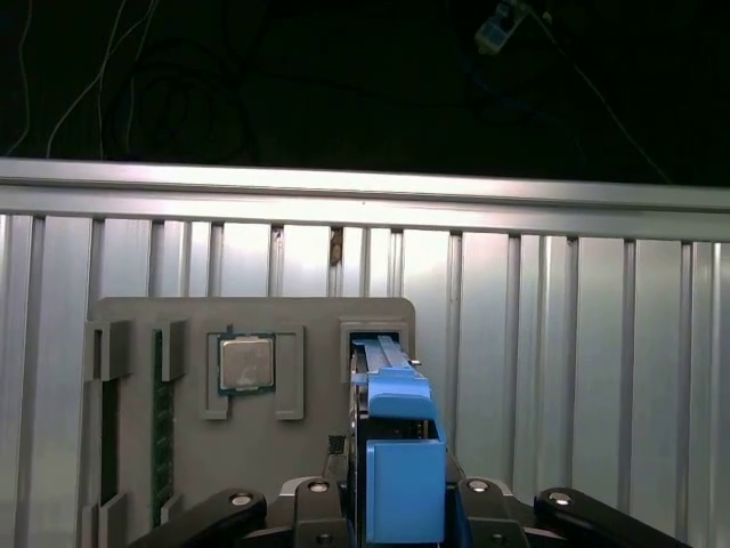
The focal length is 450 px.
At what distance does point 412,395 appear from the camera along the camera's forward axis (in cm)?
12.2

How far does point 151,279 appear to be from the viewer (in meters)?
0.30

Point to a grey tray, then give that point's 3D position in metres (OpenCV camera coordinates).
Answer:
[252, 314], at (-0.072, 0.022, 0.290)

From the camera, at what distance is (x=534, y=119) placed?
115.3 centimetres

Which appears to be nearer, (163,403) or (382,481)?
(382,481)

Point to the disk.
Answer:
(399, 397)

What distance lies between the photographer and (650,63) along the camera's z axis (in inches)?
45.45

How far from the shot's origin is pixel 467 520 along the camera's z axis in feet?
0.32

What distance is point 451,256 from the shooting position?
306 millimetres

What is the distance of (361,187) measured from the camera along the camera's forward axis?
0.30 metres

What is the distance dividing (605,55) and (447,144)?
0.47 metres

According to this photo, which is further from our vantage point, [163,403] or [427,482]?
[163,403]

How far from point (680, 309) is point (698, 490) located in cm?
12.3

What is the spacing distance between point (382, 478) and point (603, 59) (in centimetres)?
135.8

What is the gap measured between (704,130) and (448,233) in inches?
48.59

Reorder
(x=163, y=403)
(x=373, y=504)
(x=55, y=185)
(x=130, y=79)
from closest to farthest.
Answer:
(x=373, y=504) < (x=163, y=403) < (x=55, y=185) < (x=130, y=79)

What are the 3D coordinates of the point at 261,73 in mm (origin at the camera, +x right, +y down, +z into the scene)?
(-264, -525, 1143)

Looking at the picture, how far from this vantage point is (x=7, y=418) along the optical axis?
29.5 centimetres

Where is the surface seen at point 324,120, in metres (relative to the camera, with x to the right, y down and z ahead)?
(-0.103, -0.404, 1.142)
